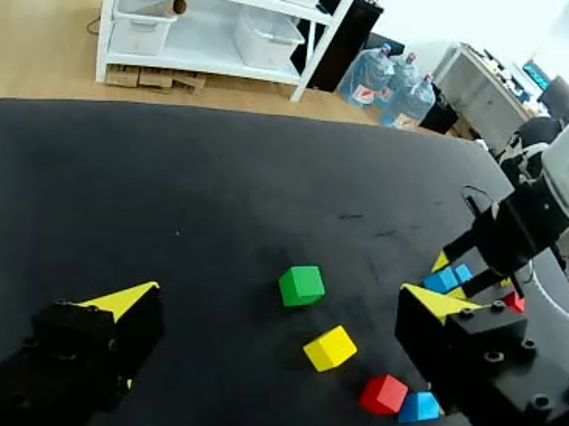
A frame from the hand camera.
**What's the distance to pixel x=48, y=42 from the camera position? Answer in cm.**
Around 128.3 cm.

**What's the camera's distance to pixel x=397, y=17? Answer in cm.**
200.6 cm or so.

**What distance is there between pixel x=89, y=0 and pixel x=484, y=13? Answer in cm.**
Estimated: 320.9 cm.

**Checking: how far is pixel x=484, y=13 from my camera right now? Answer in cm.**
I'd say 205.1 cm.

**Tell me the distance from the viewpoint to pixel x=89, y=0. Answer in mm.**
1632 mm.

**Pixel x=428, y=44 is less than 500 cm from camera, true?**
yes

